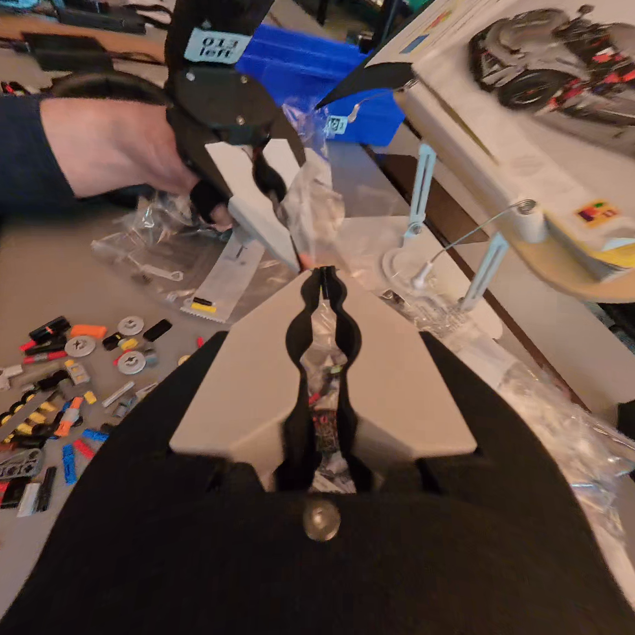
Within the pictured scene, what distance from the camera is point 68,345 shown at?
0.249 meters

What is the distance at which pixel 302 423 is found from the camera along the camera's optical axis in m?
0.079

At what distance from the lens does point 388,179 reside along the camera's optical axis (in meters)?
0.548

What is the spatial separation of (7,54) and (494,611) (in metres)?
0.771

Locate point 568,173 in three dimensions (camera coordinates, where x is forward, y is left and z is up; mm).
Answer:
(198, -165, 95)

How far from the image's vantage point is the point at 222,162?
8.03 inches

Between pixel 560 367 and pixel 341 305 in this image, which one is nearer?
pixel 341 305

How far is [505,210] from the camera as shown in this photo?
0.212 metres

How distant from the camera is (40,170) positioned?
0.815 ft

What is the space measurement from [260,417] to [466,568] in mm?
44

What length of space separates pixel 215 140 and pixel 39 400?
0.212m

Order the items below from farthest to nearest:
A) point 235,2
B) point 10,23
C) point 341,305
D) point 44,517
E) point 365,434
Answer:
point 10,23
point 44,517
point 235,2
point 341,305
point 365,434

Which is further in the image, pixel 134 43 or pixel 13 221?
pixel 134 43

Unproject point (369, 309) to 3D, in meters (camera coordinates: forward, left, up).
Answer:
(0.104, -0.018, 0.003)

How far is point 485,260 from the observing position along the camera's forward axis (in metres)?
0.280

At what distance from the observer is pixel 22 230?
0.990ft

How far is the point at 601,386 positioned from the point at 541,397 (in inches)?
7.81

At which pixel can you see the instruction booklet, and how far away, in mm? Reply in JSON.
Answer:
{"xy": [560, 87], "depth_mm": 216}
